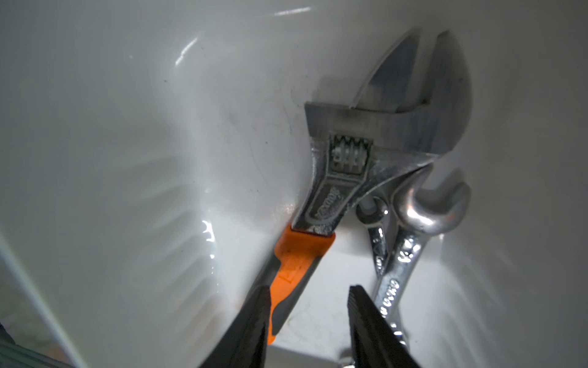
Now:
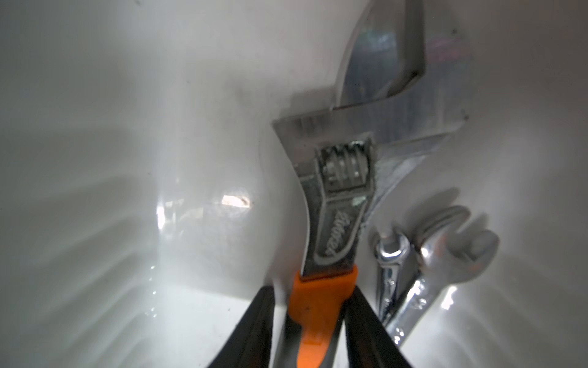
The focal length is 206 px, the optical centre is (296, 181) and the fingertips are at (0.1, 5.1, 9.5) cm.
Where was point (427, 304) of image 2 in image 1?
[416, 254]
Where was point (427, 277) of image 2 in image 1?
[409, 232]
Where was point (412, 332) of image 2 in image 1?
[408, 282]
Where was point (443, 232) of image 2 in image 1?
[414, 191]
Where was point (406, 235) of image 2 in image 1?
[383, 198]
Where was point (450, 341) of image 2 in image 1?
[446, 287]
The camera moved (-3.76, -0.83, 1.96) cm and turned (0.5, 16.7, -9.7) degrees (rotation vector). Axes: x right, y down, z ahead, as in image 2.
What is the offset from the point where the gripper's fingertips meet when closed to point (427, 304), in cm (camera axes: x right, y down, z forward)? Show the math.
In image 1: (416, 254)
Lens distortion: small
Without the rotation = (416, 254) rotated by (-0.5, -16.7, 9.7) degrees = (334, 261)
Shift in x = 334 − 427 = -93 px
Pixels from centre = 334 − 296 = 38 px
Depth = (focal length × move right − pixels from centre × move ahead) ÷ shift = (206 × (-3.76) − 38 × 1.96) ÷ (-93) = (-774.56 − 74.48) ÷ (-93) = -849.04 ÷ (-93) = 9.1 cm
Right of the camera ≈ 5.8 cm
Down from the camera ≈ 5.1 cm
Offset = (right, down, depth) − fingertips = (5.8, 5.1, 9.1) − (0.1, 5.1, 9.5) = (5.7, 0.0, -0.4) cm
Between the fingers? no
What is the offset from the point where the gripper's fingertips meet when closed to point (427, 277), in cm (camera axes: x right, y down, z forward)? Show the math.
In image 1: (409, 232)
Lens distortion: small
Without the rotation = (409, 232) rotated by (-0.5, -16.7, 9.7) degrees = (331, 241)
Shift in x = 331 − 427 = -96 px
Pixels from centre = 331 − 296 = 35 px
Depth = (focal length × move right − pixels from centre × move ahead) ÷ shift = (206 × (-3.76) − 35 × 1.96) ÷ (-96) = (-774.56 − 68.6) ÷ (-96) = -843.16 ÷ (-96) = 8.8 cm
Right of the camera ≈ 5.6 cm
Down from the camera ≈ 3.8 cm
Offset = (right, down, depth) − fingertips = (5.6, 3.8, 8.8) − (0.1, 5.1, 9.5) = (5.5, -1.3, -0.7) cm
Between the fingers? no
